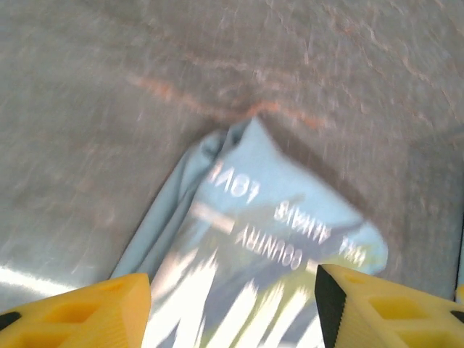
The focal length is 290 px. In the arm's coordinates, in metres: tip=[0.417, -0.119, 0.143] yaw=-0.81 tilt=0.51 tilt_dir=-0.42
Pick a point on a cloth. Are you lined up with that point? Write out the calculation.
Cloth: at (234, 235)
Where the gripper would land: (149, 182)
Error right in the picture ≈ 0.052 m
Error up in the picture ≈ -0.041 m
Picture right, in the arm's axes = (cos(yaw), sin(yaw)) = (cos(-0.81), sin(-0.81)) = (0.689, -0.724)
Picture up, in the arm's axes = (-sin(yaw), cos(yaw)) = (0.724, 0.689)
Move = error right * picture right + error up * picture up = 0.052 * (0.689, -0.724) + (-0.041) * (0.724, 0.689) = (0.006, -0.066) m
Goal = tip + move = (0.417, -0.119) + (0.006, -0.066) = (0.423, -0.185) m
Length of the move = sqrt(0.006^2 + (-0.066)^2) = 0.066 m
Lined up (within 0.02 m)? 0.066 >= 0.02, so no
